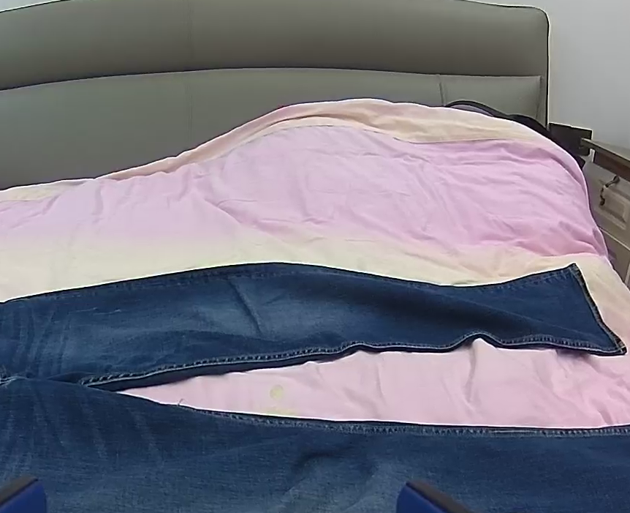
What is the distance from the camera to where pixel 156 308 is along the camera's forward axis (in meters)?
0.700

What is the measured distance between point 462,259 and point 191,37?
0.888 metres

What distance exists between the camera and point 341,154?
110.4 centimetres

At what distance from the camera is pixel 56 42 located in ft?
4.195

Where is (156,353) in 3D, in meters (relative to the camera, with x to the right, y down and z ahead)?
(-0.181, 0.109, 0.602)

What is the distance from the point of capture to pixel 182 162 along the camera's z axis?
4.056ft

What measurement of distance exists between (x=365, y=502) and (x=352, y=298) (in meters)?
0.372

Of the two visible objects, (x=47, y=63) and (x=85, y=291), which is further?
(x=47, y=63)

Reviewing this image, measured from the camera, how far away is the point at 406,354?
0.644 metres

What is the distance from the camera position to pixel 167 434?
1.533 feet

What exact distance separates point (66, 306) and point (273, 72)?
2.853 ft

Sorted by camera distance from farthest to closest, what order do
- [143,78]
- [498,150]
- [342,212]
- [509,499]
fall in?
1. [143,78]
2. [498,150]
3. [342,212]
4. [509,499]

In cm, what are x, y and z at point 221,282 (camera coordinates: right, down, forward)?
(-13.0, 3.6, 75.5)

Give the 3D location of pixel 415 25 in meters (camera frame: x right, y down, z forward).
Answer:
(0.280, -0.614, 1.352)

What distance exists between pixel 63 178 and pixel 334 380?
100.5 centimetres

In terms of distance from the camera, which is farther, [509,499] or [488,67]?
[488,67]

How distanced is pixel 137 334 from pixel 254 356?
0.492 ft

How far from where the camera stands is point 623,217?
138.7cm

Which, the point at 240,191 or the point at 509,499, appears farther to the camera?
the point at 240,191

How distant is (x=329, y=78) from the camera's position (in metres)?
1.341

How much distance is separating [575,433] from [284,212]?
0.624m

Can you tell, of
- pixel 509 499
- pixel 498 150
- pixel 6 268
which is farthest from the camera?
pixel 498 150

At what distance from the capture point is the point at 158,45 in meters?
1.307
